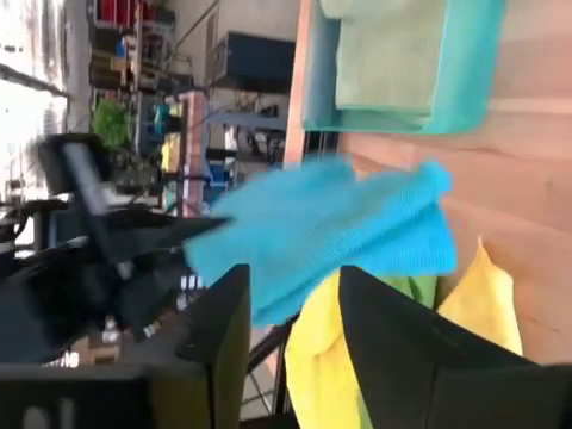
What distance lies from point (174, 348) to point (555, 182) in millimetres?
322

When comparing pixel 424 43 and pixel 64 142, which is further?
pixel 424 43

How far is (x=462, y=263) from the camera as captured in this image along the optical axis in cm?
37.2

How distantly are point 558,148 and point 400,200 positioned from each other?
0.174 metres

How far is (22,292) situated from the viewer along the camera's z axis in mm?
195

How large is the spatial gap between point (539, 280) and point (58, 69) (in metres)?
4.988

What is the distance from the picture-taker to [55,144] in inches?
8.90

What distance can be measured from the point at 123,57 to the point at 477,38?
476.1cm

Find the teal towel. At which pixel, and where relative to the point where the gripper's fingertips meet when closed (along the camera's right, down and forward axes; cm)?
(333, 232), offset (2.0, -0.9, 9.6)

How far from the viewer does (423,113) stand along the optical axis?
40.5 centimetres

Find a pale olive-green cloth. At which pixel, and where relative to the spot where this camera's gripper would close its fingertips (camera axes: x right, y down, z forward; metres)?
(386, 54), offset (0.108, -0.198, 0.331)

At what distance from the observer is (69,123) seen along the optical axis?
4.246 metres

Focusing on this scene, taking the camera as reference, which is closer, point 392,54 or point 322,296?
point 392,54

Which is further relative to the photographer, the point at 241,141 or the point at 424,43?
the point at 241,141

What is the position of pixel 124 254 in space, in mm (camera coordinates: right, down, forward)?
(-102, 25, 238)

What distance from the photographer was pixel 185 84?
437.4cm

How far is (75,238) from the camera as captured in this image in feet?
0.817

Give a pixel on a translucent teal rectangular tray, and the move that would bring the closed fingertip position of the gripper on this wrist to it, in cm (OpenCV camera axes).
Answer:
(458,72), offset (14.0, -13.8, 22.4)

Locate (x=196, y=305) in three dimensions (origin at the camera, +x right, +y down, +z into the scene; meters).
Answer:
(-0.018, 0.018, 0.076)

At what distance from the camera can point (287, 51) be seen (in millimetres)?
2125
